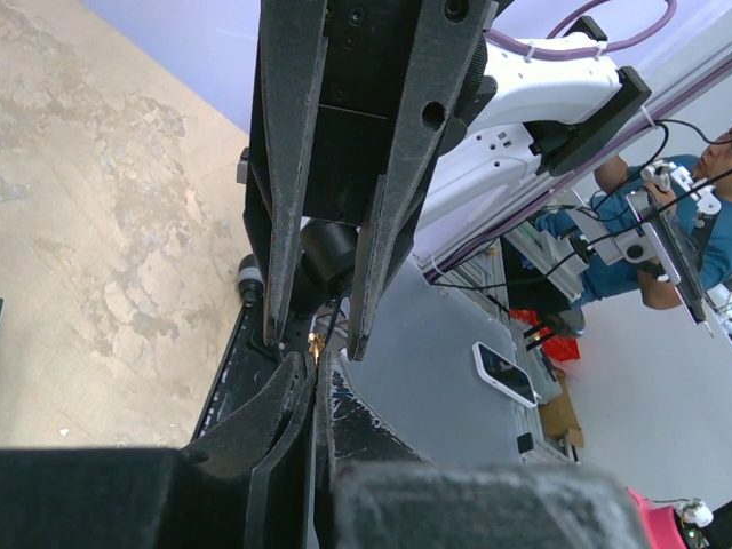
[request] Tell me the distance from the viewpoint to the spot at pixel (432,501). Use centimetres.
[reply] 3.1 cm from the camera.
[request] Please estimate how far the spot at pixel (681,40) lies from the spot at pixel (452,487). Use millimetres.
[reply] approx 789 mm
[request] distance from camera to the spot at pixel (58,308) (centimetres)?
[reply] Somewhere near 40.6 cm.
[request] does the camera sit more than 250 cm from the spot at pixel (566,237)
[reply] No
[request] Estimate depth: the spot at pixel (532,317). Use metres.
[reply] 1.734 m or so.
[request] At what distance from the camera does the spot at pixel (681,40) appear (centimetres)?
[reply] Somewhere near 64.1 cm.
